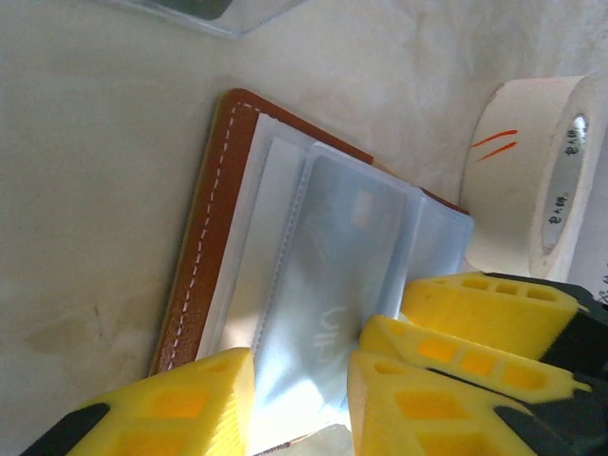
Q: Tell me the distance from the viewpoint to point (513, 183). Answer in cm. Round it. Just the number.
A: 18
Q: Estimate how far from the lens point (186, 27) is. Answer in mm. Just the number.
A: 79
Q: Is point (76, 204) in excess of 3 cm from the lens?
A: Yes
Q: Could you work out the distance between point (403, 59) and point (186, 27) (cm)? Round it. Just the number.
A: 9
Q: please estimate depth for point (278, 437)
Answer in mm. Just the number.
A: 116
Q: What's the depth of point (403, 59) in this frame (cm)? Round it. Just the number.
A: 14
